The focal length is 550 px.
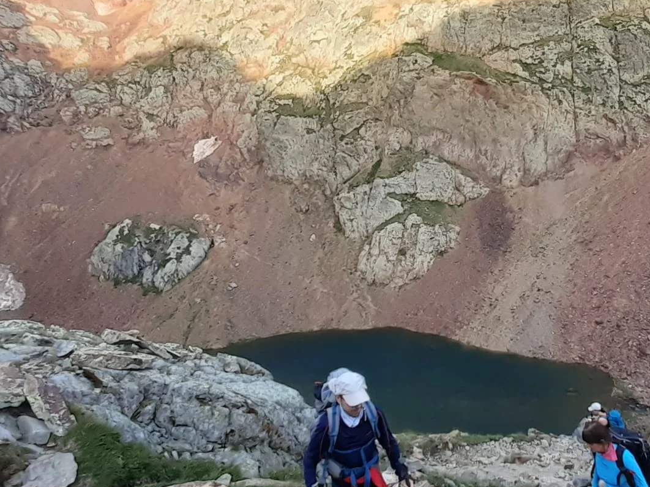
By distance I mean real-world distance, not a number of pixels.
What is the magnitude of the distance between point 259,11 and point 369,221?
28593mm

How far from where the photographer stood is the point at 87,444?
994cm

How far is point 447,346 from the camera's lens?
36361 millimetres

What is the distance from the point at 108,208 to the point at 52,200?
4965 millimetres

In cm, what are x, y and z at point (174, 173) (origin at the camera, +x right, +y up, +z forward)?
(-1306, 644, 5304)

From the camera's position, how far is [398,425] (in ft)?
88.2

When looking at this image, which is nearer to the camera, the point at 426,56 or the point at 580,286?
the point at 580,286

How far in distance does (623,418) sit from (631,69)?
111 feet

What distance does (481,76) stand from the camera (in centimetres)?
4633

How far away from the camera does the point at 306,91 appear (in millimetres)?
52612

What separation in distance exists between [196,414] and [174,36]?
186 ft

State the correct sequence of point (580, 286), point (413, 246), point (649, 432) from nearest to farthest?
point (649, 432) < point (580, 286) < point (413, 246)

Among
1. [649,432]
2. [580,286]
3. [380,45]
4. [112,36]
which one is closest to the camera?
[649,432]

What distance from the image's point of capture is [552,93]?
4573 centimetres

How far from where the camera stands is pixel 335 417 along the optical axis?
19.9 ft

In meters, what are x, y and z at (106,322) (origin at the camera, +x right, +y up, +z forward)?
(-15.69, -5.85, 44.60)

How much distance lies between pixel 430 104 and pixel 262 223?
17.9 metres

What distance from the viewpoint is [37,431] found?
33.3 feet

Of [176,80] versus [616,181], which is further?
[176,80]

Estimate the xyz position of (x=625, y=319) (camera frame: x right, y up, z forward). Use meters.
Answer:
(18.64, -4.73, 31.24)

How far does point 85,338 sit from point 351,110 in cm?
3776

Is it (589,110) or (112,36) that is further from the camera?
(112,36)

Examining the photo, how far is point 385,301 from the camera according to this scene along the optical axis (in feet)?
136
